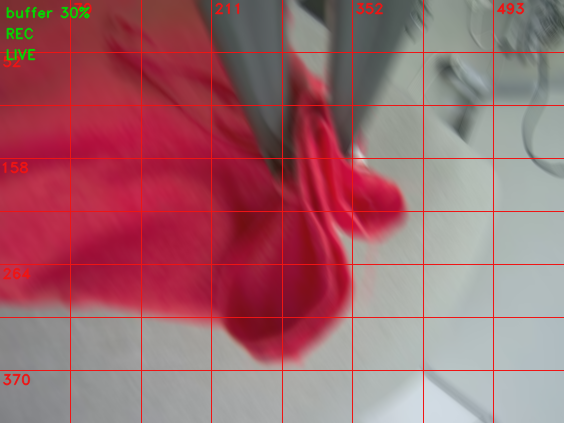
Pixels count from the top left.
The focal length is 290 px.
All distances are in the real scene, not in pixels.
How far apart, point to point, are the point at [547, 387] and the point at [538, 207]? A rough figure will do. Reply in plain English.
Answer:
About 53 centimeters apart.
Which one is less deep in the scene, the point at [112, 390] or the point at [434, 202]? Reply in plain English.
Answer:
The point at [112, 390] is nearer.
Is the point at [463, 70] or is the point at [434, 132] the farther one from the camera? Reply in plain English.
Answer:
The point at [463, 70], I'd say.
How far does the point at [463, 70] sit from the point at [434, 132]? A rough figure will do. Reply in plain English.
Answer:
Best guess: 102 centimeters.
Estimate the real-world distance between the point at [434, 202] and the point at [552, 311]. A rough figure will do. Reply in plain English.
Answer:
About 76 centimeters apart.
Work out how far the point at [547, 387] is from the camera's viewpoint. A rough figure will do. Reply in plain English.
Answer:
I'd say 72 centimeters.
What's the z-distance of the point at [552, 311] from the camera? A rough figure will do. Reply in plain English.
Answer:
Depth: 74 centimeters.
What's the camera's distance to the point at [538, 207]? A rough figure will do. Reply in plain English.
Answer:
Its depth is about 78 centimeters.
